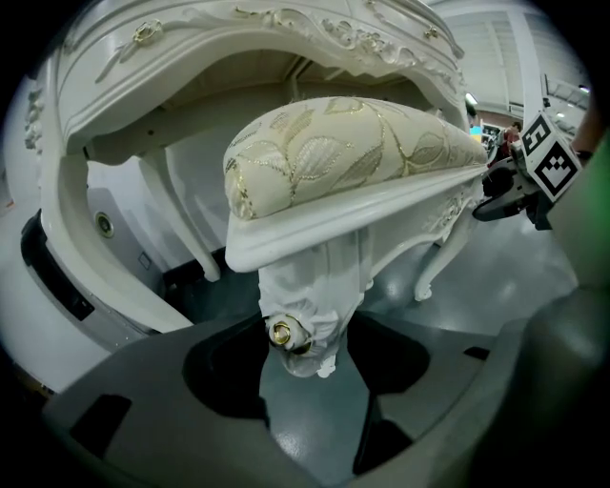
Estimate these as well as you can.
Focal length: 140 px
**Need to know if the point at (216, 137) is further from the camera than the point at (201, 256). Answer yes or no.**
No

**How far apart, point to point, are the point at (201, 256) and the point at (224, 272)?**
15.1 cm

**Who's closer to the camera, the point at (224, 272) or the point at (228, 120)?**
The point at (228, 120)

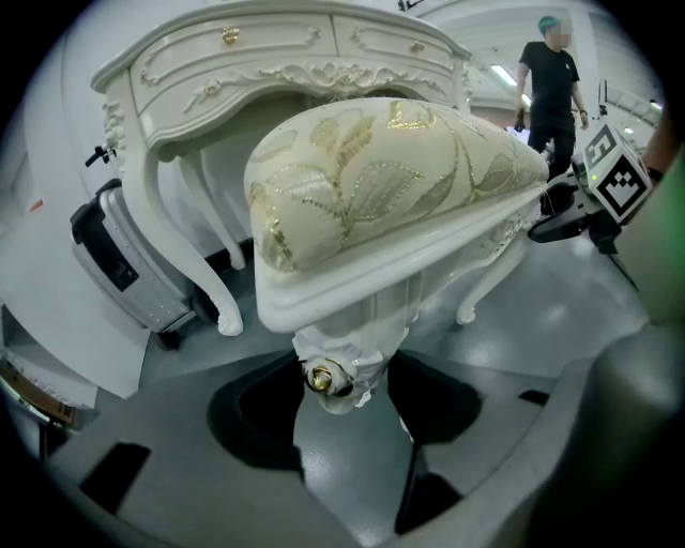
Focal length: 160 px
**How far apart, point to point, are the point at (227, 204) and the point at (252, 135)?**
30.3 cm

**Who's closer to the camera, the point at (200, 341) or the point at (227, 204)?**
The point at (200, 341)

